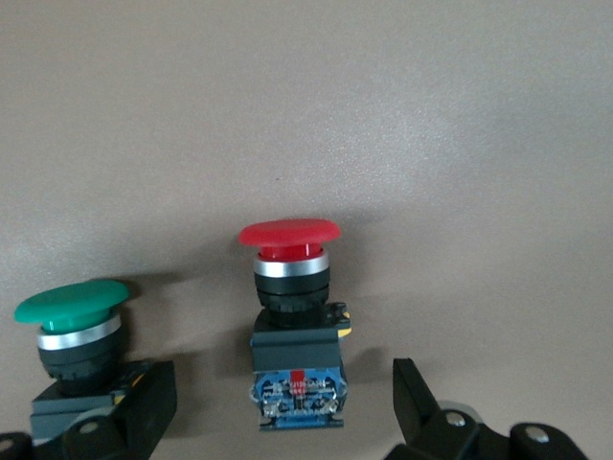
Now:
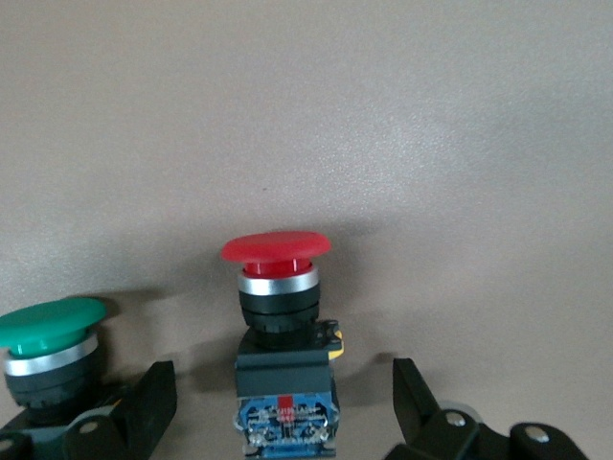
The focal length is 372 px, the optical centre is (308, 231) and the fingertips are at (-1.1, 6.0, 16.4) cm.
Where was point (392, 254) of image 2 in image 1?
[397, 241]
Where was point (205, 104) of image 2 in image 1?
[221, 98]
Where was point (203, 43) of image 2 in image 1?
[219, 39]
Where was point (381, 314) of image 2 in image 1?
[386, 298]
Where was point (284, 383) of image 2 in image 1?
[296, 359]
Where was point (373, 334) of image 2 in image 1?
[378, 316]
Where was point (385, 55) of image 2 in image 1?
[392, 52]
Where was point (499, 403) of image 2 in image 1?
[497, 385]
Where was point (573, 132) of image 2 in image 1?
[569, 127]
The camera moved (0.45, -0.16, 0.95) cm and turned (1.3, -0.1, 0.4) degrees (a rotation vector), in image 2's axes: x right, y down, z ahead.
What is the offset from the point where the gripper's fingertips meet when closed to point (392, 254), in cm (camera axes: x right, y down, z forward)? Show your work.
Match in image 1: (397, 241)
Lens distortion: small
Without the rotation = (397, 241) rotated by (-1.3, 0.1, -0.4) degrees = (398, 249)
Disparity in x = 398 − 392 = 6 px, too small to triangulate
Depth by eye ≈ 15.3 cm
Right of the camera = (x − centre x) × depth ÷ focal length = (392 − 308) × 15.3 ÷ 372 = 3.5 cm
Down from the camera = (y − centre y) × depth ÷ focal length = (254 − 231) × 15.3 ÷ 372 = 0.9 cm
From the fingertips = (right, down, depth) − fingertips = (3.5, 0.9, 15.3) − (-1.1, 6.0, 16.4) = (4.6, -5.1, -1.1) cm
If I closed now, would that point be between the fingertips? no
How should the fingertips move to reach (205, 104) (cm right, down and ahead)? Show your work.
Match in image 1: (221, 98)
Lens distortion: small
Without the rotation = (221, 98) rotated by (-1.3, 0.1, -0.4) degrees = (221, 108)
Disparity in x = 221 − 205 = 16 px
Pixels from centre = 221 − 308 = -87 px
Depth = (focal length × move right − pixels from centre × move ahead) ÷ disparity = (372 × 0.45 − (-87) × 0.95) ÷ 16 = (167.4 − (-82.65)) ÷ 16 = 250.05 ÷ 16 = 15.6 cm
Right of the camera = (x − centre x) × depth ÷ focal length = (205 − 308) × 15.6 ÷ 372 = -4.3 cm
Down from the camera = (y − centre y) × depth ÷ focal length = (104 − 231) × 15.6 ÷ 372 = -5.3 cm
From the fingertips = (right, down, depth) − fingertips = (-4.3, -5.3, 15.6) − (-1.1, 6.0, 16.4) = (-3.2, -11.3, -0.8) cm
If I closed now, would that point be between the fingertips? no
